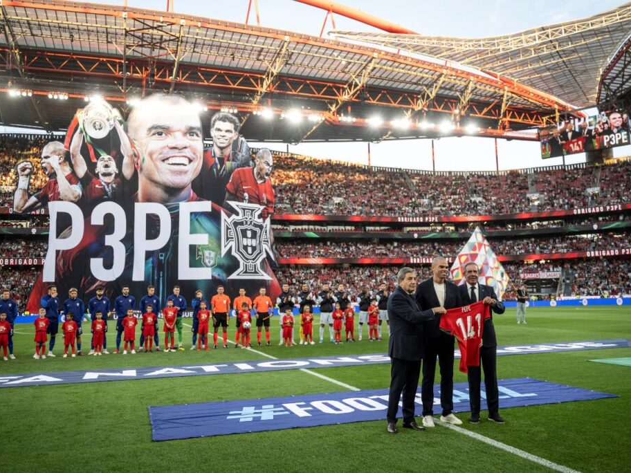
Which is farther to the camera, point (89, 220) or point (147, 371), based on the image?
point (89, 220)

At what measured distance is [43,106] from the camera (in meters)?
40.7

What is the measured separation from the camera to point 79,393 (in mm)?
9047

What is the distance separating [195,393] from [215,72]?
108 ft

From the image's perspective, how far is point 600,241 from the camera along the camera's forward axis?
5393 cm

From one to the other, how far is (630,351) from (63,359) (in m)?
15.4

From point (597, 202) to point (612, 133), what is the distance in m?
9.86

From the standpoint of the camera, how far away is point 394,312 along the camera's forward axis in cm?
627

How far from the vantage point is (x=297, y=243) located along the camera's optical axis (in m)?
55.7

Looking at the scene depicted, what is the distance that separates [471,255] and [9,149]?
47.3m

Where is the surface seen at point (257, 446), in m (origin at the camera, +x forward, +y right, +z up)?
(5.55, -0.65, -2.34)

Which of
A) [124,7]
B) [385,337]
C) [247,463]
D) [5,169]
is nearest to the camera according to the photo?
[247,463]

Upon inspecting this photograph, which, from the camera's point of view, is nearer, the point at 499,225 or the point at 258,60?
the point at 258,60

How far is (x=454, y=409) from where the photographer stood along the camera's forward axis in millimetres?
7090

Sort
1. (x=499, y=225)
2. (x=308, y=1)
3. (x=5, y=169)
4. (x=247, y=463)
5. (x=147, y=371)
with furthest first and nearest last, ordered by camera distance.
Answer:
(x=499, y=225) > (x=5, y=169) > (x=308, y=1) > (x=147, y=371) > (x=247, y=463)

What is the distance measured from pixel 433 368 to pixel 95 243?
85.8ft

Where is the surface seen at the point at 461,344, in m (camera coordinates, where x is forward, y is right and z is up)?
(6.59, 1.96, -1.44)

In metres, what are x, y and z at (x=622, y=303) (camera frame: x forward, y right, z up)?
(38.06, 23.89, -5.19)

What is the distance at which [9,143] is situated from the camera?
165 ft

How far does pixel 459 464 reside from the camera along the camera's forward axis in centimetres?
485

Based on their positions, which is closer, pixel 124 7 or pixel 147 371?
pixel 147 371

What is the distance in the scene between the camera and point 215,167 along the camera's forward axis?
31539 millimetres

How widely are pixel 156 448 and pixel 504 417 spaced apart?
4.44 metres
